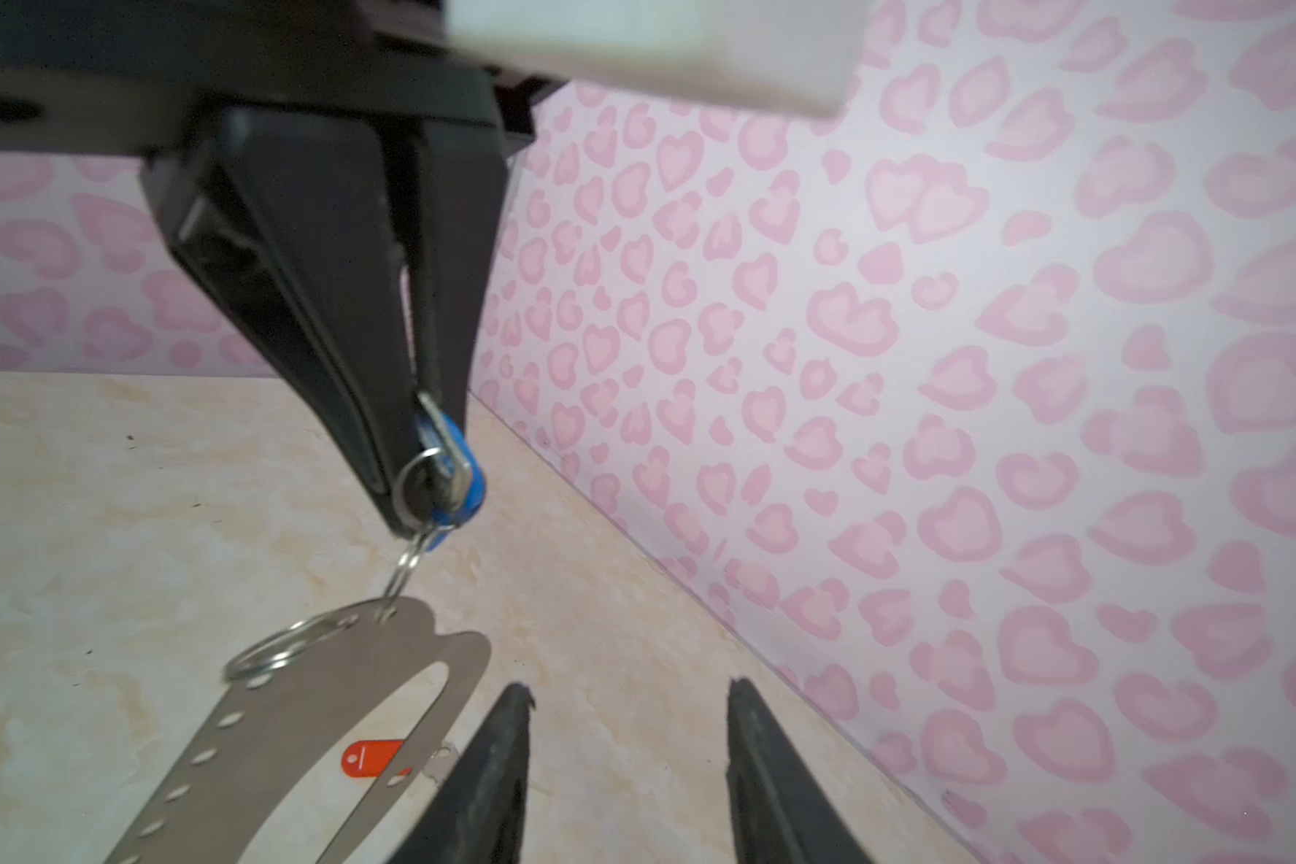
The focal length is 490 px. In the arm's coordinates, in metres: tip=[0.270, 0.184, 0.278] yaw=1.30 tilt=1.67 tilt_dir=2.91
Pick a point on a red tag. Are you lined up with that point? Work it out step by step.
Red tag: at (360, 756)
Where the gripper would land if lowered vertically: below the image
Error right in the image ≈ -0.075 m
Error up in the image ≈ 0.161 m
Image right, in the arm's axes = (cos(yaw), sin(yaw)) = (cos(1.30), sin(1.30)) = (0.267, 0.964)
Image up, in the arm's axes = (-sin(yaw), cos(yaw)) = (-0.964, 0.267)
Move = error right × image right + error up × image up = -0.075 × (0.267, 0.964) + 0.161 × (-0.964, 0.267) = (-0.175, -0.029) m
Target = tip + move = (0.270, 0.184) + (-0.175, -0.029) = (0.095, 0.155) m
Distance to move = √((-0.175)² + (-0.029)²) = 0.177 m
Lined up (within 0.02 m)? 0.177 ≥ 0.02, so no
